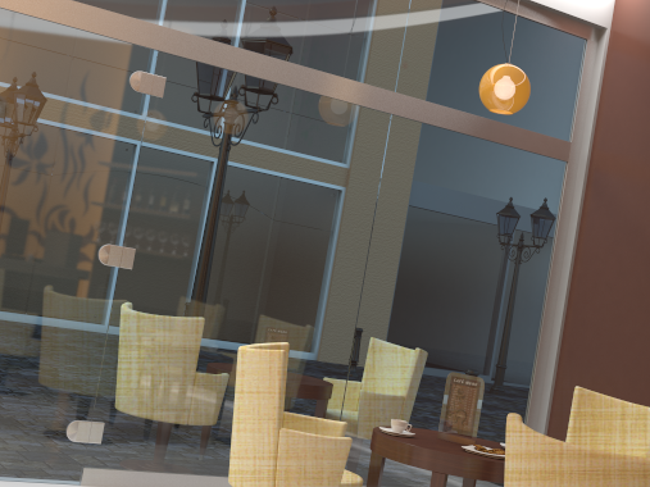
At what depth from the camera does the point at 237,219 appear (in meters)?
6.82

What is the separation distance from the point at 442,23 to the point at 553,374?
258cm

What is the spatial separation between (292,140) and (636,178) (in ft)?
7.97

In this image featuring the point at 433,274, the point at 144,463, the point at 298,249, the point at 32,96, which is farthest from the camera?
the point at 433,274

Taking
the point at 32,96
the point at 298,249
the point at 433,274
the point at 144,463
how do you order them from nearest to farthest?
the point at 32,96
the point at 144,463
the point at 298,249
the point at 433,274

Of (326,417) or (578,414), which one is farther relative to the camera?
(326,417)

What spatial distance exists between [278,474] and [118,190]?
84.8 inches

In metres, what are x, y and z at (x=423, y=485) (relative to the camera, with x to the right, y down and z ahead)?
(0.66, 1.62, 7.62)

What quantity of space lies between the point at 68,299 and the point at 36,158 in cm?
80

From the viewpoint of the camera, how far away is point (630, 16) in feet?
26.3

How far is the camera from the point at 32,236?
6202mm

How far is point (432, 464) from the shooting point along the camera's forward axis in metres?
5.14

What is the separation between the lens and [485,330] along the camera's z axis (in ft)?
25.7

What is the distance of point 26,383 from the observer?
6.23 m

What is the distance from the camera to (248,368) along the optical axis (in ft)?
16.9

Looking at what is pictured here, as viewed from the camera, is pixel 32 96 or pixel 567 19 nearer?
pixel 32 96

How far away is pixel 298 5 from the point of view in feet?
22.8

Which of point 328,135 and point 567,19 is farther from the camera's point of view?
point 567,19

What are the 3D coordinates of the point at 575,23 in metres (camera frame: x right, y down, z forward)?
(1.79, -1.57, 8.08)

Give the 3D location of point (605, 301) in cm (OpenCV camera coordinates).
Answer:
(192, 40, 775)

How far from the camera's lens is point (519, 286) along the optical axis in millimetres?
7956

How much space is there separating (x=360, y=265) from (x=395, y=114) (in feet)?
3.30

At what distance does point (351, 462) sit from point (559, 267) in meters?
2.11
